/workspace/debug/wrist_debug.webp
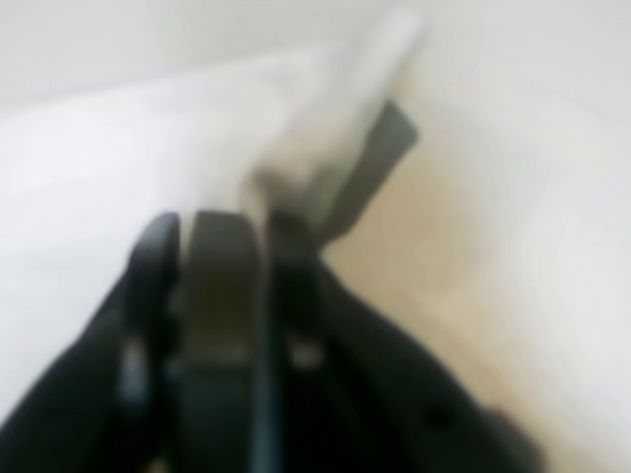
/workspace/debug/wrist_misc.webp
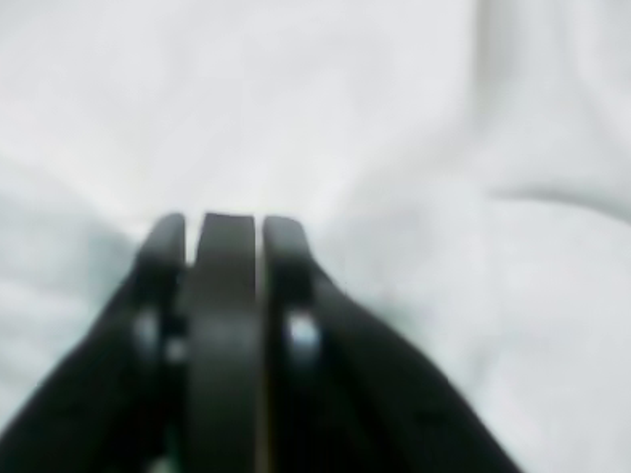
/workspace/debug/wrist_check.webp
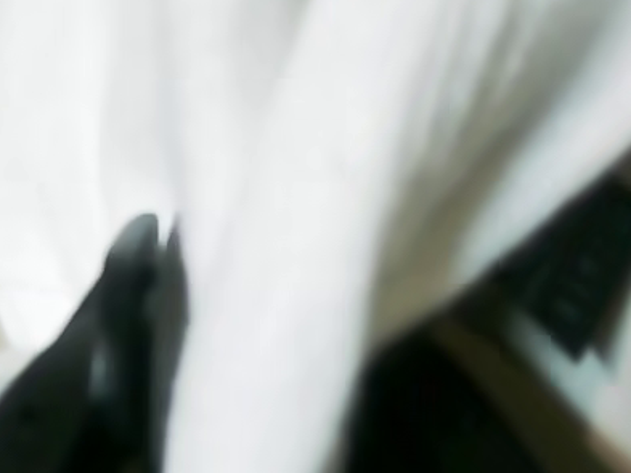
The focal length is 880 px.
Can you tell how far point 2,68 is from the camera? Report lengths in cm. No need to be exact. 14 centimeters
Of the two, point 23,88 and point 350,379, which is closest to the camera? point 350,379
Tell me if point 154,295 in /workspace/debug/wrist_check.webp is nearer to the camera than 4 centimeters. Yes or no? no
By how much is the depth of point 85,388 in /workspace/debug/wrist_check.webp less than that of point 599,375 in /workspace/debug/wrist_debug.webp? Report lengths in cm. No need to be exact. 4 centimeters
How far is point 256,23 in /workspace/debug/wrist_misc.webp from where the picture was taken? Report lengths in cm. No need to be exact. 18 centimeters
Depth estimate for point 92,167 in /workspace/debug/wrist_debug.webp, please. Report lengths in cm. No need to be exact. 14 centimeters
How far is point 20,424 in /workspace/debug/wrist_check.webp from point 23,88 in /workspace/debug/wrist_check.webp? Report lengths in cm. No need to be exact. 7 centimeters
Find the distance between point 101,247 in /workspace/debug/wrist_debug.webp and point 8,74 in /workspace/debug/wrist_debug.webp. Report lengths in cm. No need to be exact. 3 centimeters
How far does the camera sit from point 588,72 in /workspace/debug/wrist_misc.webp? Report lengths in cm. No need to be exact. 17 centimeters
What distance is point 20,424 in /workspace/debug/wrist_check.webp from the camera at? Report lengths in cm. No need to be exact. 8 centimeters
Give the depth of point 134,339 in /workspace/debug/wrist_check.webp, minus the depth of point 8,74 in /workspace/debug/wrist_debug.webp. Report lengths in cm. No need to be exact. -5 centimeters
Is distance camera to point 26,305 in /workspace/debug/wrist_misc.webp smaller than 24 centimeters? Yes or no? yes
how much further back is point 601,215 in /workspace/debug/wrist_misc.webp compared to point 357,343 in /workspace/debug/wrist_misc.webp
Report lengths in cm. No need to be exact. 6 centimeters
